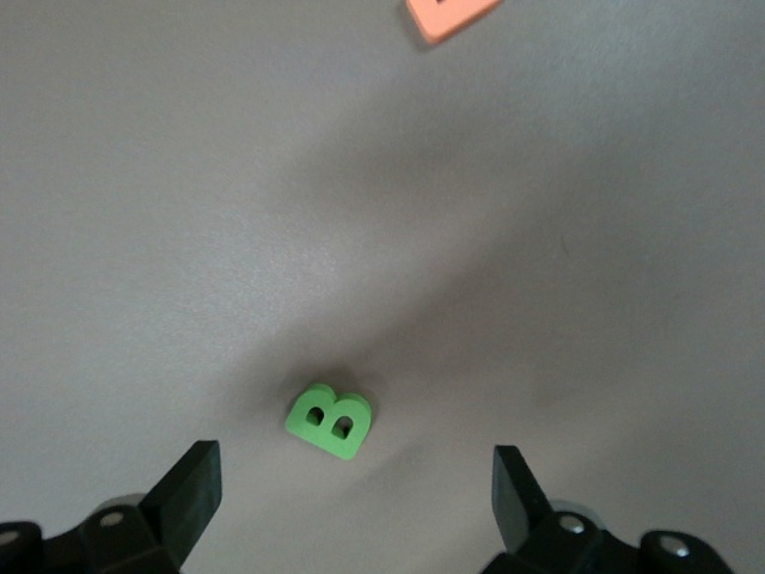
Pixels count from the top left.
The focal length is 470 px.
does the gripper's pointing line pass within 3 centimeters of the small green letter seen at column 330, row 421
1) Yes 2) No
1) Yes
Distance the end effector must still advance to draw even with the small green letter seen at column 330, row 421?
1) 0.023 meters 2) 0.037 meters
1) 0.023 meters
